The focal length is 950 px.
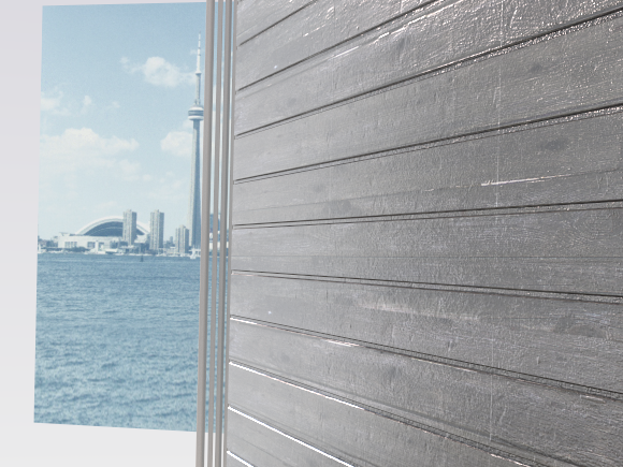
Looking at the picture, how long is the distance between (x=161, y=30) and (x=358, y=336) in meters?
32.1

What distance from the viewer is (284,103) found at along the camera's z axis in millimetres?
2353

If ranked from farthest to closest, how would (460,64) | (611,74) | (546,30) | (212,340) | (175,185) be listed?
(175,185) > (212,340) > (460,64) > (546,30) > (611,74)

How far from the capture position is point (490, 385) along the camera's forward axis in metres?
1.52

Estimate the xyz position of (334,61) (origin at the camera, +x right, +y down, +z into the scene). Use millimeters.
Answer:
(49, -373, 2093)

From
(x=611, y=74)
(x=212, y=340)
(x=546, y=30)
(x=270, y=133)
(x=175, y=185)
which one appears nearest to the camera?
(x=611, y=74)

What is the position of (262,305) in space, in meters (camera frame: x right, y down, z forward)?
(-0.13, 0.19, 2.44)

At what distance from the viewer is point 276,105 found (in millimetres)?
2397

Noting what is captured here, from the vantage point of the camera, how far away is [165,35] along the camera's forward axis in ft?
107

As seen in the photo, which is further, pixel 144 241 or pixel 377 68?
pixel 144 241

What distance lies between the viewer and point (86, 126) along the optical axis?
32.9m

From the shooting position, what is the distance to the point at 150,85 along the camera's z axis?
3274 centimetres

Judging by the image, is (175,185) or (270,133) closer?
(270,133)

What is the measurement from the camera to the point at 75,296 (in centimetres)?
3281

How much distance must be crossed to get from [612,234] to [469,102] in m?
0.41

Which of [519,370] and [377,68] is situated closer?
[519,370]

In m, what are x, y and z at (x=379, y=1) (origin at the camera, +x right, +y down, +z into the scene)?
(0.13, -0.46, 1.91)

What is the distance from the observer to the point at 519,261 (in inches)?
57.8

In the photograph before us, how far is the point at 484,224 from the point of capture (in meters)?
1.56

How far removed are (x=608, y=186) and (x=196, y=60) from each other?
32.1m

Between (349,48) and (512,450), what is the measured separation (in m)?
0.94

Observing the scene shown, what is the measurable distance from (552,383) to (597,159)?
0.33 metres

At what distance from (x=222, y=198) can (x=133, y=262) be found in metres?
30.1
